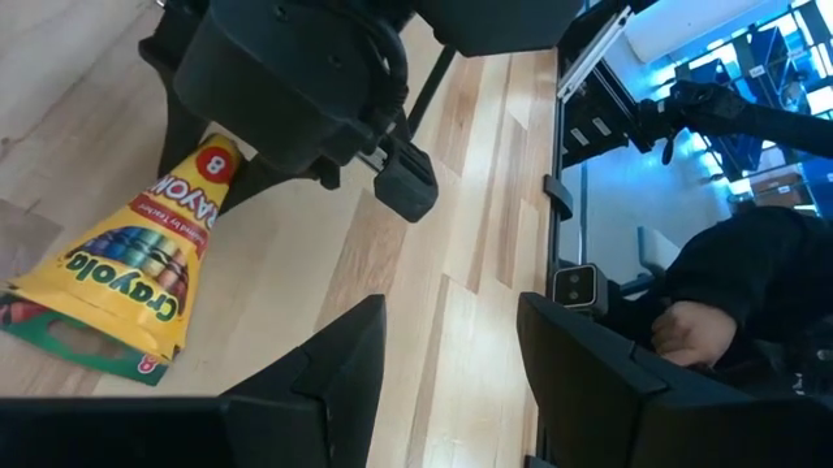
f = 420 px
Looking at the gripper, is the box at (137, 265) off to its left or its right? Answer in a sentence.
Relative to the gripper, the box at (137, 265) is on the left.

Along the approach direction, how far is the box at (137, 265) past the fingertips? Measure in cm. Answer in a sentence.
Projected onto the approach axis, the distance from the fingertips to the box at (137, 265) comes to 6.9 cm.

